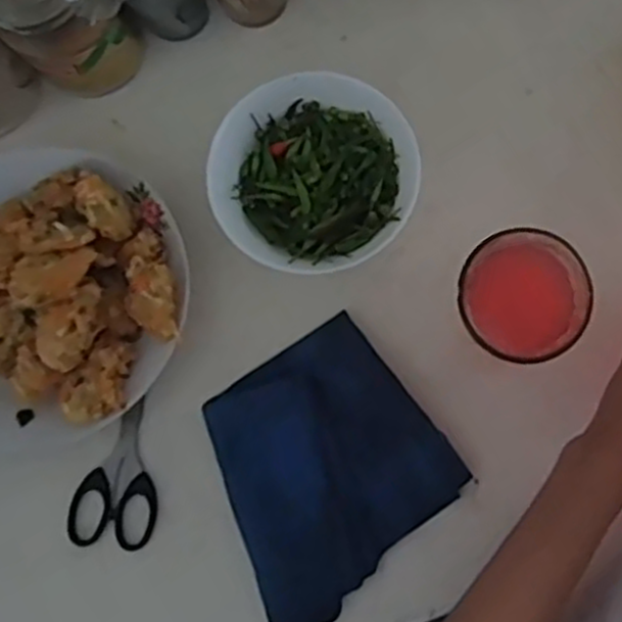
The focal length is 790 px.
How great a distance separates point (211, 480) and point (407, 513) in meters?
0.135

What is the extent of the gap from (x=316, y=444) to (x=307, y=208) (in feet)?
0.536

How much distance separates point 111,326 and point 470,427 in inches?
10.04

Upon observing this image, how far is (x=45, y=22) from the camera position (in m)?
0.542

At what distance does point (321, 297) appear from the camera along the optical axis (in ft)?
1.924

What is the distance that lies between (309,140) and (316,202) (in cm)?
4.9

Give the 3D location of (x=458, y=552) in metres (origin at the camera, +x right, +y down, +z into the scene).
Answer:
(0.103, 0.163, 0.559)

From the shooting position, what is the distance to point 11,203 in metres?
0.605

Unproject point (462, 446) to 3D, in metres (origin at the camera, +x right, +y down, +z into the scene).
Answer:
(0.108, 0.094, 0.565)

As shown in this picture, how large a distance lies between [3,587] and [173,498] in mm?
119

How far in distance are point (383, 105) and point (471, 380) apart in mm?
207

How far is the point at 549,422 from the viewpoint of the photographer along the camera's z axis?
557 mm

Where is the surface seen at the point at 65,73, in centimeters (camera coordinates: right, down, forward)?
(-17.2, -17.3, 59.2)

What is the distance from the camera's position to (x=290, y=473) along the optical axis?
1.874 feet

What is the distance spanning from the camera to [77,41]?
0.564 meters

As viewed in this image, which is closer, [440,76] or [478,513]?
[478,513]

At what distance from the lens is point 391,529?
22.21 inches

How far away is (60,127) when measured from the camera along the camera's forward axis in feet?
2.076

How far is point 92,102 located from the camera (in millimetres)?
635
